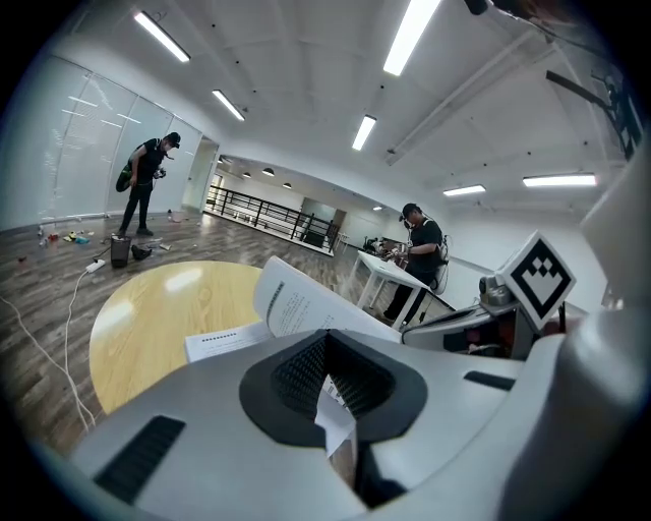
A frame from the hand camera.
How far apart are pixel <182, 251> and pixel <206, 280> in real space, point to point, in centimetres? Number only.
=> 214.1
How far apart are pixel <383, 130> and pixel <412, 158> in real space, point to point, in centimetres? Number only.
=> 115.8
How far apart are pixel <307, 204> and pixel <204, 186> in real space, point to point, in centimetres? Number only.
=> 358.0
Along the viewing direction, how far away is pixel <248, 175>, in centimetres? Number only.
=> 497.9
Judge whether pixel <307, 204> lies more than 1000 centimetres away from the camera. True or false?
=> False
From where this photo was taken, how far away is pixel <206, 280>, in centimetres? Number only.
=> 36.4
